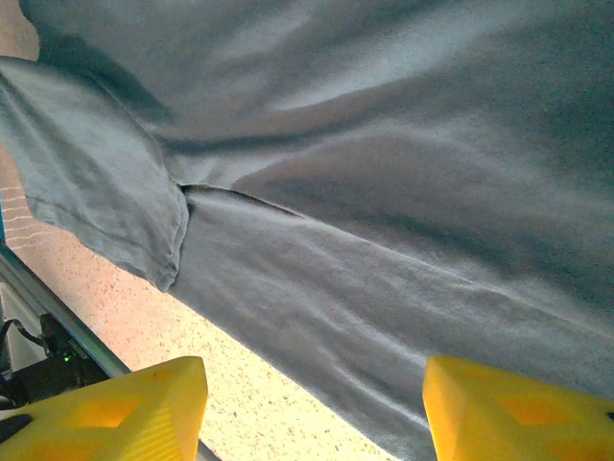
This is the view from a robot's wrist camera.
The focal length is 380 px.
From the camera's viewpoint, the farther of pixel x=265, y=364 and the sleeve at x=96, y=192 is the sleeve at x=96, y=192.
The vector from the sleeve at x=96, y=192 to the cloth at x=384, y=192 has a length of 27 cm.
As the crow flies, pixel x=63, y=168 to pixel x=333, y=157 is 27 cm.
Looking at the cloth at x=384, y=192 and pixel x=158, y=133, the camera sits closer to the cloth at x=384, y=192.
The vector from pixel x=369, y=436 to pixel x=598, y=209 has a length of 17 cm.
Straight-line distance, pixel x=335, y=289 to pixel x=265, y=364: 9 cm.
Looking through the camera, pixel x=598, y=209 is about 13 cm away.
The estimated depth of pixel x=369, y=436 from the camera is 22 cm.
